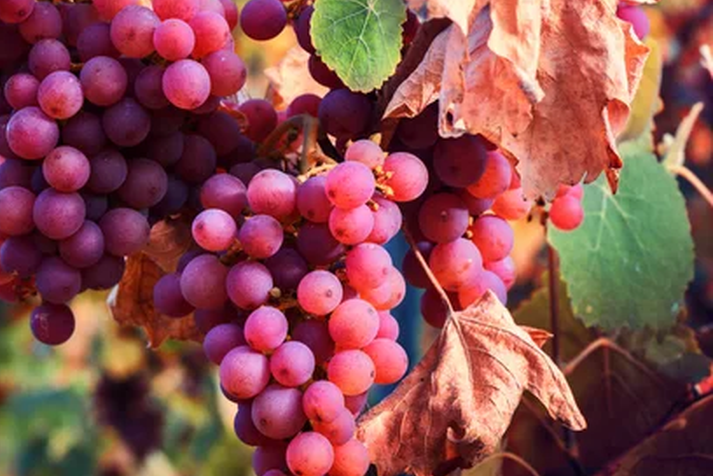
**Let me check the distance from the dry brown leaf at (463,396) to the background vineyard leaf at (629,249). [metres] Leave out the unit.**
0.19

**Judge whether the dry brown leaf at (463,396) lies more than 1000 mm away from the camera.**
No

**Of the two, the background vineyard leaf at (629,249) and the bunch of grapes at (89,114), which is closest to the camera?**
bunch of grapes

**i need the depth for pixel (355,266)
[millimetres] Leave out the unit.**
523

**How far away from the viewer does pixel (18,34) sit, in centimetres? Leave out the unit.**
57

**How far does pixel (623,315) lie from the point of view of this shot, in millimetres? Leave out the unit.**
672

